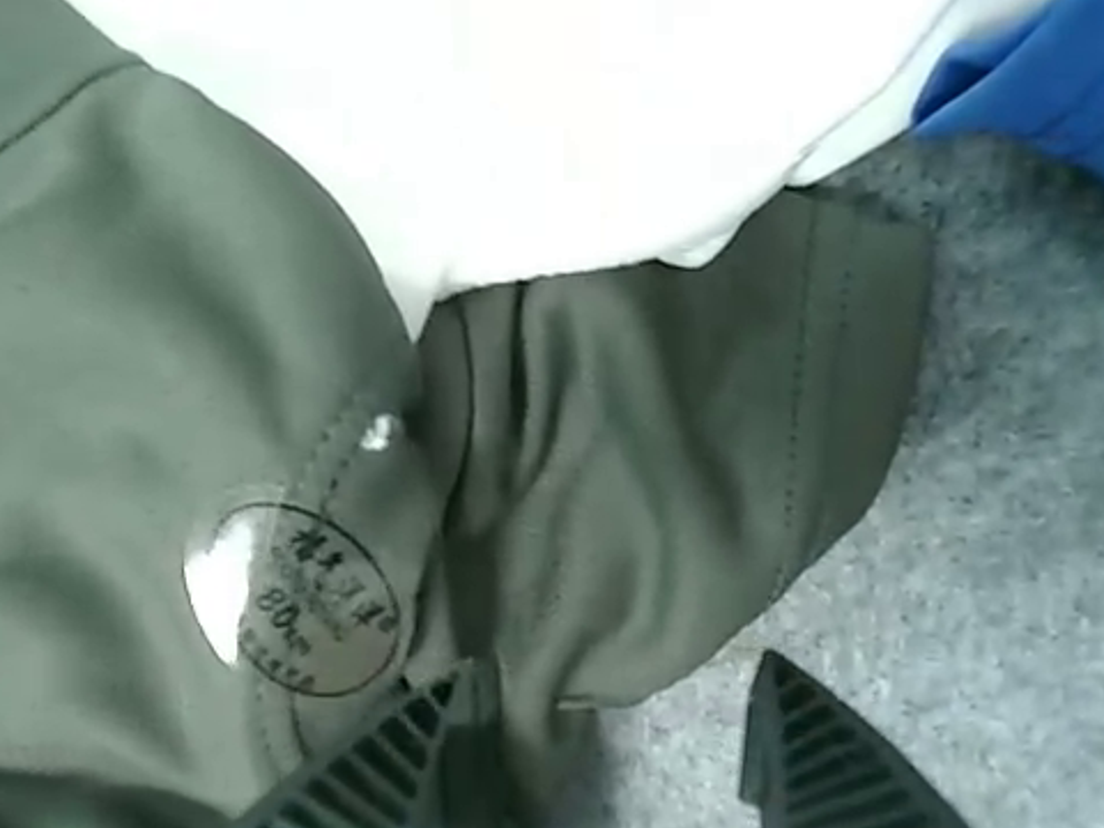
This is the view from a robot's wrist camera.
the round sticker_width (centimetres):
2.9
